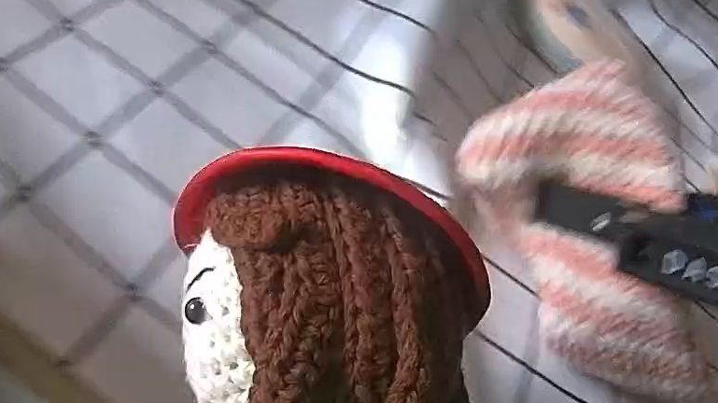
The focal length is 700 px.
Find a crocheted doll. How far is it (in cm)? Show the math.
Location: (335, 293)
Edges: (196, 399), (462, 376)
Size in pixels = √((462 − 196)² + (399 − 376)²) = 267 px
Real size ≈ 4.4 cm
Depth = focal length × real size / size in pixels = 700 × 4.4 / 267 = 11.5 cm
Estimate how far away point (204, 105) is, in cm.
23.8
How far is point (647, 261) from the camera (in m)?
0.189
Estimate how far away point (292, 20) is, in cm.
28.3
